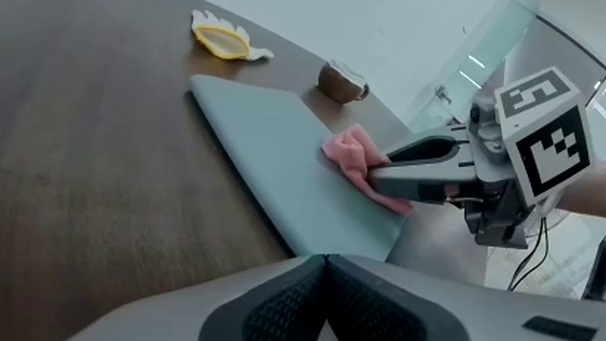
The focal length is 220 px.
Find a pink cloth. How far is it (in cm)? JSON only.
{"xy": [350, 149], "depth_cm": 20.9}
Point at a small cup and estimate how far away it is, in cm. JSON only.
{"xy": [341, 83], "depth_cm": 45.4}
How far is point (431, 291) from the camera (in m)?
0.065
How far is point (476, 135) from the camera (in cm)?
18.4
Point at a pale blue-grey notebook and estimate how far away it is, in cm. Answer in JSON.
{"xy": [272, 139], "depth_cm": 19.6}
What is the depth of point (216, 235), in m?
0.114
